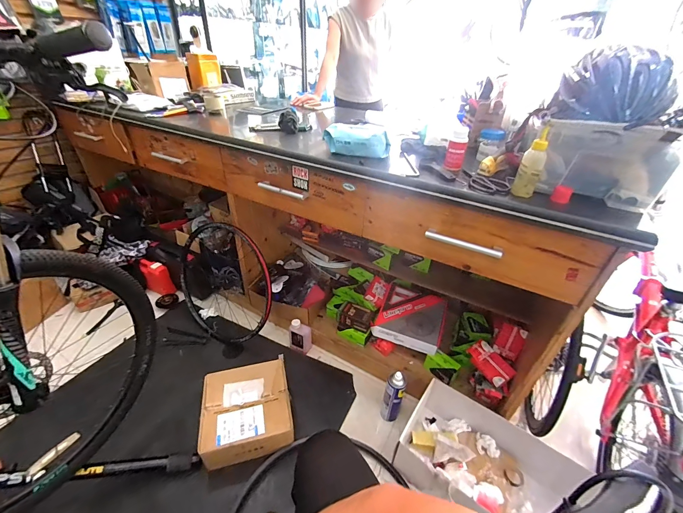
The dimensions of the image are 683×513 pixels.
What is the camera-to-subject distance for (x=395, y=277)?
129.4cm

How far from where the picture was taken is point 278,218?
4.820 ft

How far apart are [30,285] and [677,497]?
2338mm

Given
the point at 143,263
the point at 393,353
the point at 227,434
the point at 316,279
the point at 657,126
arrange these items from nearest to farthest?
the point at 657,126 < the point at 227,434 < the point at 393,353 < the point at 316,279 < the point at 143,263

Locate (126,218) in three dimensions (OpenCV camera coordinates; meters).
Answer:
(-1.193, -0.212, 1.667)

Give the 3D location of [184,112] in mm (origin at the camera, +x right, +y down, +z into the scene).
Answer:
(-666, -611, 1275)

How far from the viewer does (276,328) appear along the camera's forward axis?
4.740 ft

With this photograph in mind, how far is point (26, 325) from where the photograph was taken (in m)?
1.37

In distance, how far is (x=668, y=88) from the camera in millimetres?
534

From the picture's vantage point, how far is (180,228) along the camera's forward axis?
1.52 meters

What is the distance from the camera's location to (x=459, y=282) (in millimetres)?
1144

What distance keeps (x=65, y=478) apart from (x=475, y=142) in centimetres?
151.1

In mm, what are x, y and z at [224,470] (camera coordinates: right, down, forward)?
(-373, 682, 956)

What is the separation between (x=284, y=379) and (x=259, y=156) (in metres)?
0.78

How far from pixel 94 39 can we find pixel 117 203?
171.1 centimetres

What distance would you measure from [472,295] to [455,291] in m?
0.06

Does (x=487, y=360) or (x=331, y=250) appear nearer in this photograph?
(x=487, y=360)

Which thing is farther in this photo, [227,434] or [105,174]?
[105,174]

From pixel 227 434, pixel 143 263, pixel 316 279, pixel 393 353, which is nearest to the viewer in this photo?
pixel 227 434

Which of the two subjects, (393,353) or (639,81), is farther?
(393,353)

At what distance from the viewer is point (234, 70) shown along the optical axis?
1648mm

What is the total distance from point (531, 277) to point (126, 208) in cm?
199.1

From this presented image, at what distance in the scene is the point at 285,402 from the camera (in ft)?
3.33
